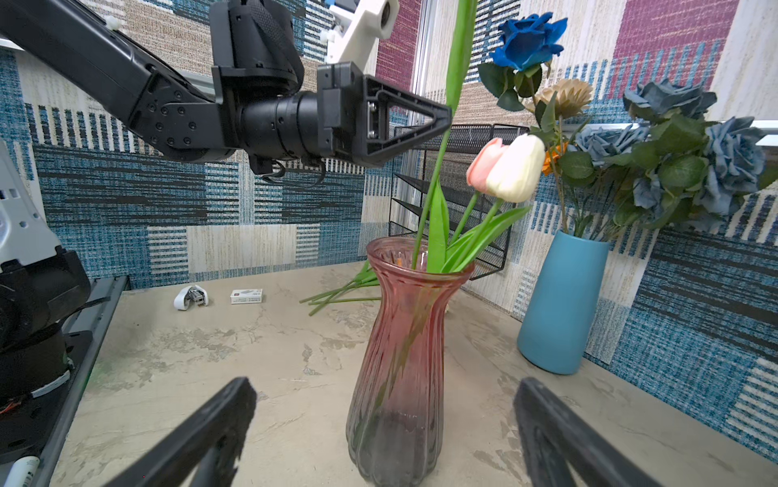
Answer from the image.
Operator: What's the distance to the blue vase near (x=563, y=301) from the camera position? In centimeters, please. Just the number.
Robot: 43.1
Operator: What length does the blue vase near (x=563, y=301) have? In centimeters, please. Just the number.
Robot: 20.9
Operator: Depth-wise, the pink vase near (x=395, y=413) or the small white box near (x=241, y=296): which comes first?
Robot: pink vase
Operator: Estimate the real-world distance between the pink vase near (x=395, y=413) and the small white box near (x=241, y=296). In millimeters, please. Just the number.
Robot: 426
